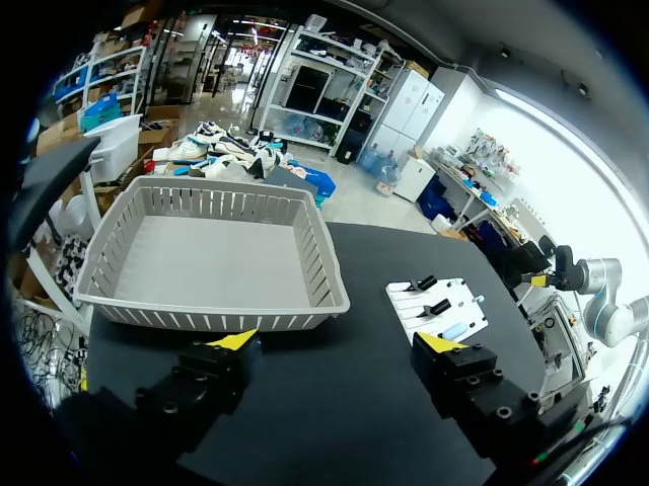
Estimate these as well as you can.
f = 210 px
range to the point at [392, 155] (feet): 10.5
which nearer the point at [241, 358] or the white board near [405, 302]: point at [241, 358]
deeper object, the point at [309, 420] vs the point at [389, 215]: point at [389, 215]
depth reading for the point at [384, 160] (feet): 9.7
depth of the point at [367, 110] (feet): 9.0
